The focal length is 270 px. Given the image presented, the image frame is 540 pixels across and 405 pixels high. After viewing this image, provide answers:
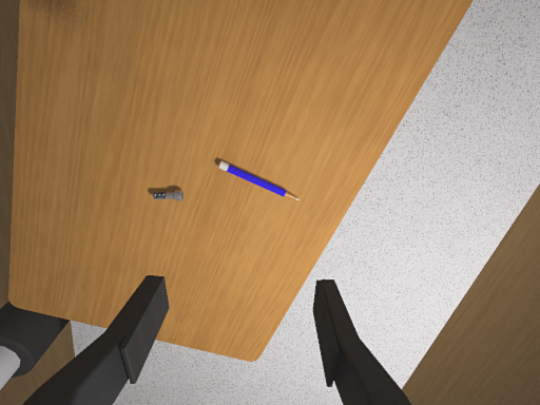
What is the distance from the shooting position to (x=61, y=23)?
0.756 ft

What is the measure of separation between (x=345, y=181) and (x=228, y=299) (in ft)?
0.727

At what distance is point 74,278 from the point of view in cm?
34.4

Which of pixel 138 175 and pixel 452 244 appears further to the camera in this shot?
pixel 452 244

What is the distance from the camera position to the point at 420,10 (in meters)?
0.238

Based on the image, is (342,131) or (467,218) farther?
(467,218)

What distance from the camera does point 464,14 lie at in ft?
0.790

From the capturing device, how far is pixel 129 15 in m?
0.230

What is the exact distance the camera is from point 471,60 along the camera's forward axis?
0.258 m

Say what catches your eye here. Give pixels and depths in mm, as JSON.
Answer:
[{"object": "pen", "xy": [255, 180], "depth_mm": 290}, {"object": "bolt", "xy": [169, 195], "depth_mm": 291}]

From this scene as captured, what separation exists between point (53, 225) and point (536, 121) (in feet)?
1.792

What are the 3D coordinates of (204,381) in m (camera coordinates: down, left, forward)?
(0.295, 0.109, 0.443)

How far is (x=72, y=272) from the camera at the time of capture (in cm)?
34.0

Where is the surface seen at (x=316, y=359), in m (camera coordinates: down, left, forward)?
(0.252, -0.076, 0.432)

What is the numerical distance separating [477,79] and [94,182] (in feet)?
1.341

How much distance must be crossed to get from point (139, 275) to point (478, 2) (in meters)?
0.459

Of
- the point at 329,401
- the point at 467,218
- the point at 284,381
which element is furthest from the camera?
the point at 329,401

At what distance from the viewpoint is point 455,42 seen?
0.822ft
